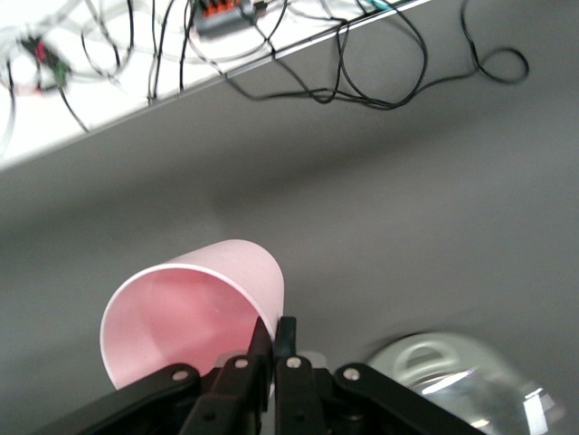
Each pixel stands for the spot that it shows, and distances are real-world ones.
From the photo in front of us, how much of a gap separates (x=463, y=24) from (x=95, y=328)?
75.2 centimetres

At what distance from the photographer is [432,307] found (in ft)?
1.773

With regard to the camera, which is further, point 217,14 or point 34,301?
point 34,301

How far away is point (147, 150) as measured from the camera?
0.555m

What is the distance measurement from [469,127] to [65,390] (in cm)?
78.0

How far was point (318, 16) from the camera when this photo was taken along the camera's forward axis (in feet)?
1.736

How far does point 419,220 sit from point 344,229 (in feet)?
0.378

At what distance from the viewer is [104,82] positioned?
1.828ft

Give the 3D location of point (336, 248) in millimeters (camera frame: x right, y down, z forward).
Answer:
(70, 46, 545)

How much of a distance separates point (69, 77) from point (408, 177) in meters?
0.562

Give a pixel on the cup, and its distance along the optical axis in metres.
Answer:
(194, 308), 0.234 metres

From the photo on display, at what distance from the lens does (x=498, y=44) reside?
0.513 metres

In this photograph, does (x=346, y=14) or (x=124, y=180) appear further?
(x=124, y=180)

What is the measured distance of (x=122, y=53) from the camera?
552 mm

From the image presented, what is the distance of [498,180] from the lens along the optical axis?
1.718ft

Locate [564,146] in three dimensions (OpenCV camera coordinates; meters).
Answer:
(0.404, -0.108, 0.515)

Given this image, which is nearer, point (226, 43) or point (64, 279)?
point (226, 43)

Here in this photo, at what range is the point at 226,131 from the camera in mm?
545
